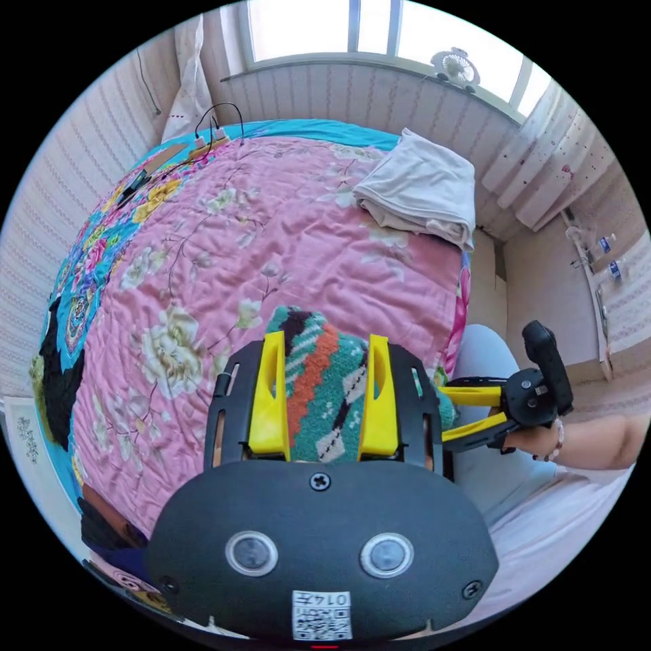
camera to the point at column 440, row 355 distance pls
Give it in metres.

0.282 metres.

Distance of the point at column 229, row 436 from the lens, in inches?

2.4 inches.

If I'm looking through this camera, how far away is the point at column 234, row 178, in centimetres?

38.7 centimetres.

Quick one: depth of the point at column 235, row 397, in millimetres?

75 millimetres.

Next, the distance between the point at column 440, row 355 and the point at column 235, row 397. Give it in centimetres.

30.6 centimetres.

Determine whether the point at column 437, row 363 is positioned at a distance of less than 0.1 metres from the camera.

No.

